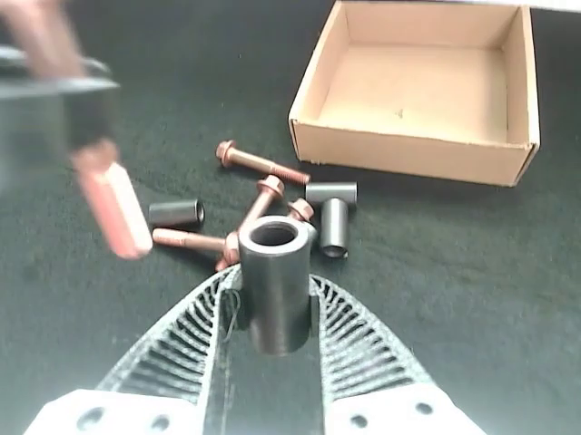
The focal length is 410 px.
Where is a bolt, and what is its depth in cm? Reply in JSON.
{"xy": [229, 154], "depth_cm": 31.5}
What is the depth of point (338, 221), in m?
0.267
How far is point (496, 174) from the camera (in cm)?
27.4
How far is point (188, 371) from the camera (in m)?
0.088
